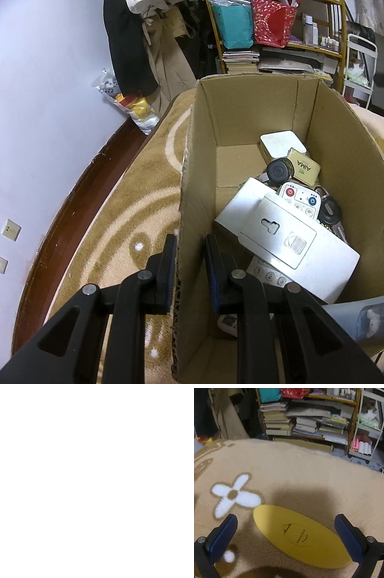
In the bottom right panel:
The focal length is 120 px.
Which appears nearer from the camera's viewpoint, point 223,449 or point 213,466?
point 213,466

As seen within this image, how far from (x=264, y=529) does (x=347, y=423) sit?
85.0cm

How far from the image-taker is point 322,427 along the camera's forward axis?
0.763 meters

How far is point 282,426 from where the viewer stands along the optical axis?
2.635 ft

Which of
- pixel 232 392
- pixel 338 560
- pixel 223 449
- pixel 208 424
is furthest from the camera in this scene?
pixel 208 424

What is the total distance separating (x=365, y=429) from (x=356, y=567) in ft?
2.549

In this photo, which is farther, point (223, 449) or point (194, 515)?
point (223, 449)

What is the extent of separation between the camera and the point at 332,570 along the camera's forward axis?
0.342 feet

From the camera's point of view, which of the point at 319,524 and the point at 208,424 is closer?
the point at 319,524

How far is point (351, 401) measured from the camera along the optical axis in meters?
0.502

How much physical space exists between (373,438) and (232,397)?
48.99 inches

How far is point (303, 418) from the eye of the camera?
0.732m

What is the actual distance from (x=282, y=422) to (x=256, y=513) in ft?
2.602

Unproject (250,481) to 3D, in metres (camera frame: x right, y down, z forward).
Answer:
(-0.068, -0.002, 0.197)

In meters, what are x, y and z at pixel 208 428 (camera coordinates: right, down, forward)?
(-0.620, -0.415, 0.659)

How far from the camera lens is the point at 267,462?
22.9cm

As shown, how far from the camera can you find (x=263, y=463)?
0.226 metres

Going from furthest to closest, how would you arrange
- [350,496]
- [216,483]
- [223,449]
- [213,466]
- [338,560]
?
[223,449]
[213,466]
[216,483]
[350,496]
[338,560]

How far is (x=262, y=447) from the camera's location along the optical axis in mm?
264

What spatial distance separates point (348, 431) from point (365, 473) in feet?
2.309

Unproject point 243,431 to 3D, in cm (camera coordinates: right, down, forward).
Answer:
(-36.6, -40.9, 81.5)

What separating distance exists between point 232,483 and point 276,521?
0.112 metres

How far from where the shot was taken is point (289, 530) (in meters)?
0.135
